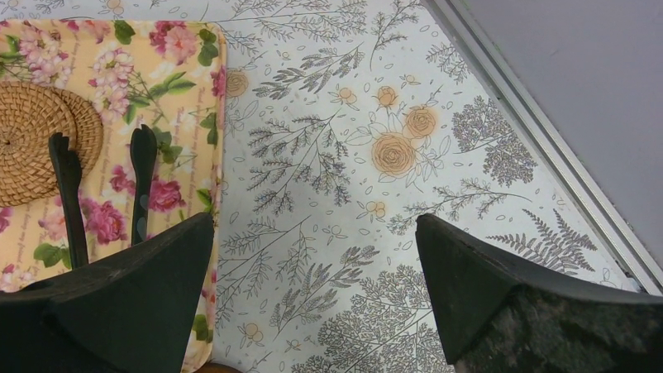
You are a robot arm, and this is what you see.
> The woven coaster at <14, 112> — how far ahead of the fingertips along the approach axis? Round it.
About 15 cm
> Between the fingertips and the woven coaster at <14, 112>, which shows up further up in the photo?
The woven coaster at <14, 112>
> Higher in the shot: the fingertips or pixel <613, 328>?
The fingertips
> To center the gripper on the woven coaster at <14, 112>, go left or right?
Left
